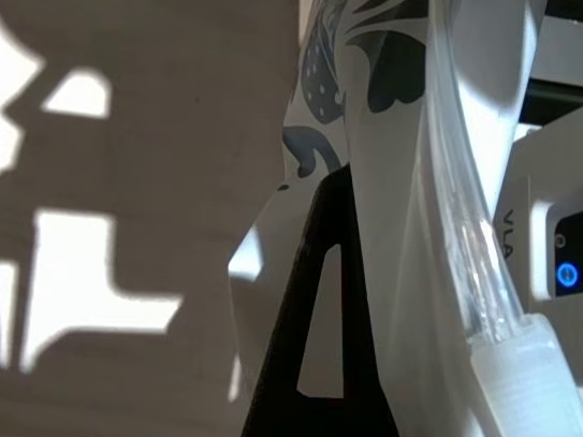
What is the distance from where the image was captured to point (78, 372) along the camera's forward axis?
0.828 ft

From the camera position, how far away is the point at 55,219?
0.261 meters

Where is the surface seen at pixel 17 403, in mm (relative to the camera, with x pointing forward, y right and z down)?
(244, -94, 64)

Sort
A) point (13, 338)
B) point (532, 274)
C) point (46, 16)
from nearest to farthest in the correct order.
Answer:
point (13, 338) → point (46, 16) → point (532, 274)

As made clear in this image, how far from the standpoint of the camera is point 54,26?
10.80 inches

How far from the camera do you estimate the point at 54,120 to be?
26.7 cm

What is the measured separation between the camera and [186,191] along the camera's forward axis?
27.8 centimetres

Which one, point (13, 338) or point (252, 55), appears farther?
point (252, 55)

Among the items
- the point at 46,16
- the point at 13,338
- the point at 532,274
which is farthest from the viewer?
the point at 532,274

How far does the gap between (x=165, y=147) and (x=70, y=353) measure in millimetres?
86

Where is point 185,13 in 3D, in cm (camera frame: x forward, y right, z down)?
(29.2, -4.4, -8.6)

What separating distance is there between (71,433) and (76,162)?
9.8 centimetres

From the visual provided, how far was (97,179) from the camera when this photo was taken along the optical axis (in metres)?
0.268

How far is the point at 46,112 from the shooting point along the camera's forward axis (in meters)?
0.267

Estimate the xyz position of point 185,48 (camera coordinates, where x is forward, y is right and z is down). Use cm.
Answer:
(28.9, -4.3, -7.0)

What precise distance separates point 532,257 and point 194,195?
0.830 ft

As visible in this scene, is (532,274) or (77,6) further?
(532,274)

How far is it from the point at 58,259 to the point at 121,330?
0.035 meters

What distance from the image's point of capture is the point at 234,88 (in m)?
0.292

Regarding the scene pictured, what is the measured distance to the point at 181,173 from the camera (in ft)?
0.914

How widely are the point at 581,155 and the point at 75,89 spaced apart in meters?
0.281
